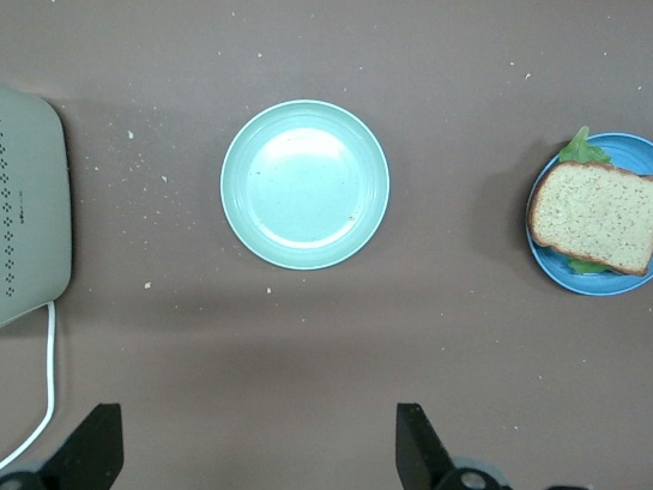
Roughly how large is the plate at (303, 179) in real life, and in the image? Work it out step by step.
True size ≈ 19.7 cm
Edges: (304, 101), (304, 268)
Size in pixels = 268 − 101 = 167 px
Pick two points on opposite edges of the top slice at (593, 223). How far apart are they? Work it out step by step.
True size ≈ 10.6 cm
Edges: (582, 258), (612, 166)
Size in pixels = √((612 − 582)² + (258 − 166)²) = 97 px
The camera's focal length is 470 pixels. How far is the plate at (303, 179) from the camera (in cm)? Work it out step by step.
Distance = focal length × true size ÷ size in pixels = 470 × 19.7 ÷ 167 = 55.4 cm
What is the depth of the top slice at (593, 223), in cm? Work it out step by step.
Distance = focal length × true size ÷ size in pixels = 470 × 10.6 ÷ 97 = 51.4 cm
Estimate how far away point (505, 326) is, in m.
0.59
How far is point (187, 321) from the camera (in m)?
0.58
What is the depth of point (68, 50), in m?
0.54
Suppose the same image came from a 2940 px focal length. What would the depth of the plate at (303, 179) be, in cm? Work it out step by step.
Distance = focal length × true size ÷ size in pixels = 2940 × 19.7 ÷ 167 = 346.8 cm
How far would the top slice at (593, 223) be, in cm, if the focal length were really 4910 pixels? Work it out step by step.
Distance = focal length × true size ÷ size in pixels = 4910 × 10.6 ÷ 97 = 536.6 cm
